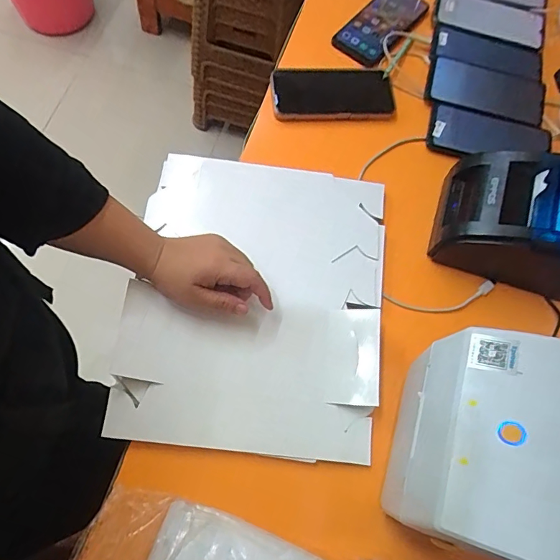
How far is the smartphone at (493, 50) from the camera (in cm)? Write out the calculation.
Edges: (431, 42), (541, 64)
Physical size across the line of sight ≈ 16.5 cm
Size in the image = sqrt((541 - 431)^2 + (64 - 42)^2) = 112 px
Focal length ≈ 430 px
Depth = focal length * physical size / size in the image = 430 * 16.5 / 112 = 63.3 cm
